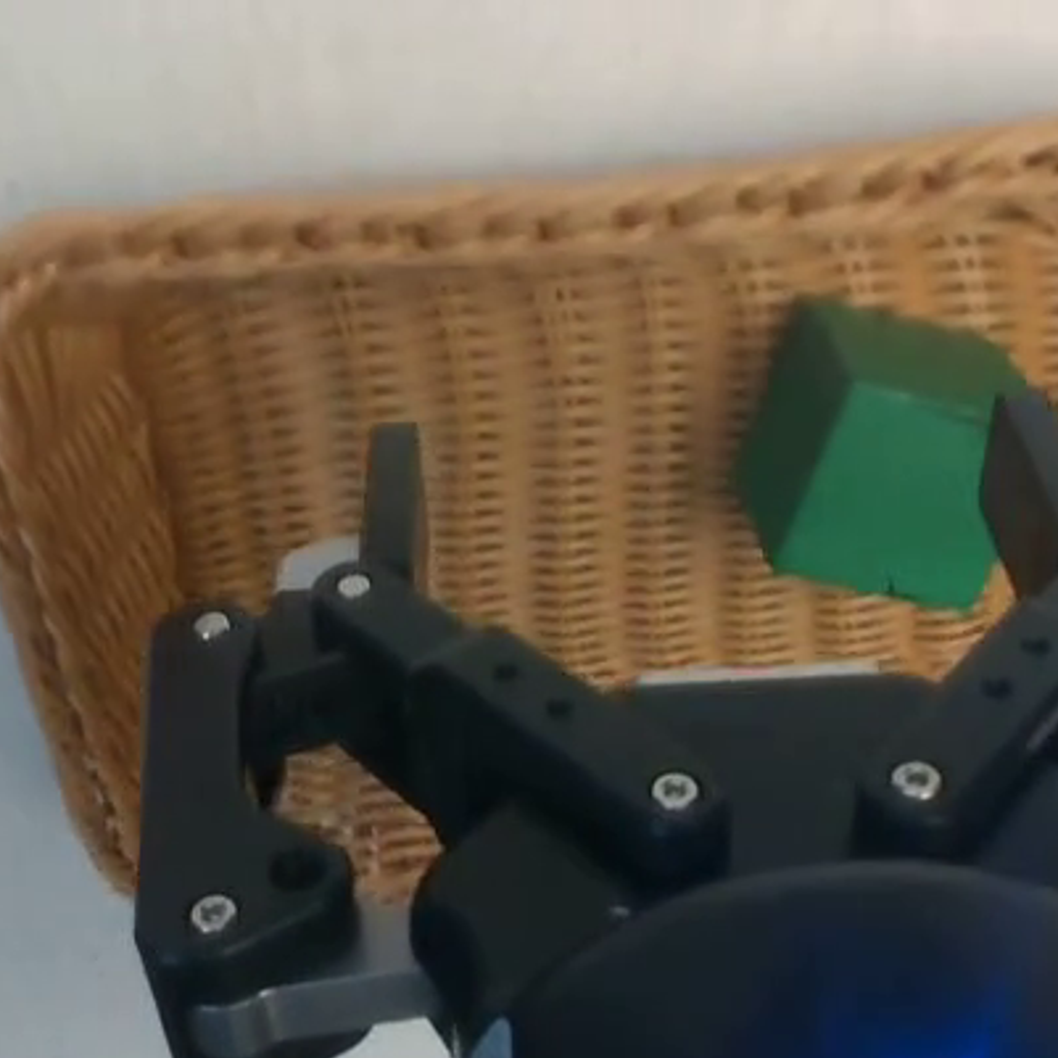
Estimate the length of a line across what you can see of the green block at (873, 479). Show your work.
Actual size: about 6.7 cm
Edge pixels: (847, 588), (912, 319)
Size in pixels = sqrt((912 - 847)^2 + (588 - 319)^2) = 277 px
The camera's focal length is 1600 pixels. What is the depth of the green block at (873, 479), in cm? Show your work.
Distance from the camera = focal length * actual size / size in pixels = 1600 * 6.7 / 277 = 38.7 cm
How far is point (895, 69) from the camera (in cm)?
36.7
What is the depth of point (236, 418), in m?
0.394
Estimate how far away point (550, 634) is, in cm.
43.8
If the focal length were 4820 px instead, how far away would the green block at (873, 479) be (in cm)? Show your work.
Distance from the camera = focal length * actual size / size in pixels = 4820 * 6.7 / 277 = 116.6 cm
